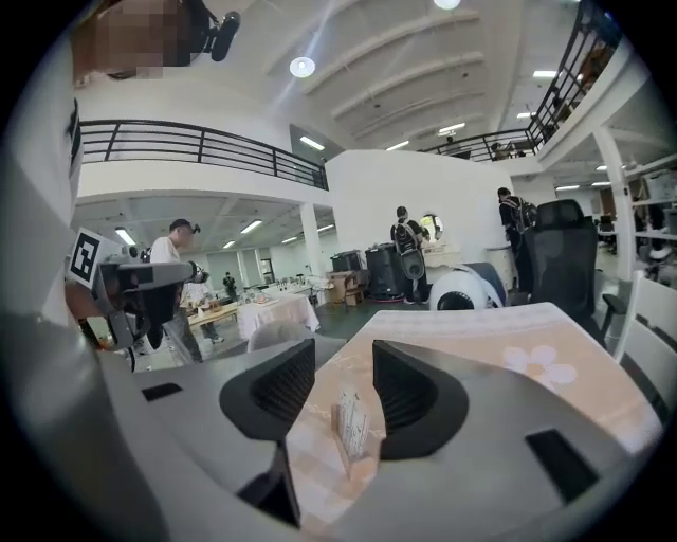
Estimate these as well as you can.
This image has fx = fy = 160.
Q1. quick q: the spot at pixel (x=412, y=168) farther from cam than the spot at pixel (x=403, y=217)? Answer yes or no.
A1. yes

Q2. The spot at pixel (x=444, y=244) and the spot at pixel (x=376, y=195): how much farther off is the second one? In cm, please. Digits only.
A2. 67

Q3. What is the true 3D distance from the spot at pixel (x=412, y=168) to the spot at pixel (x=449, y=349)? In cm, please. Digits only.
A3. 350

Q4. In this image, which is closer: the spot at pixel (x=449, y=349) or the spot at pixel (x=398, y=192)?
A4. spot at pixel (x=449, y=349)

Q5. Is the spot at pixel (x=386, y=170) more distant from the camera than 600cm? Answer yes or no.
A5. no

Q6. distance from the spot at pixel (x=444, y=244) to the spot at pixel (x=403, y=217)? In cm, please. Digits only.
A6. 110

